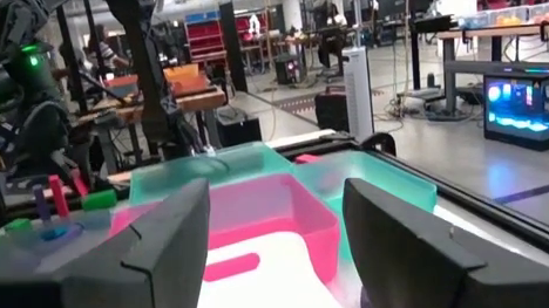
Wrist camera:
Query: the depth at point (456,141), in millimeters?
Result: Approx. 3281 mm
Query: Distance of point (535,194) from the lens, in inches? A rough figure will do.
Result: Approx. 91 in
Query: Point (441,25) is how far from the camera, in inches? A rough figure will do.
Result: Approx. 152 in
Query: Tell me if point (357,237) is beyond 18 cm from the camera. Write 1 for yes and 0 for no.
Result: 0
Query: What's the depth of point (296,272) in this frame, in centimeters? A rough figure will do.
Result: Approx. 39 cm
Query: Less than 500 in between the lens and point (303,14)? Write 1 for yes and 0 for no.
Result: 1
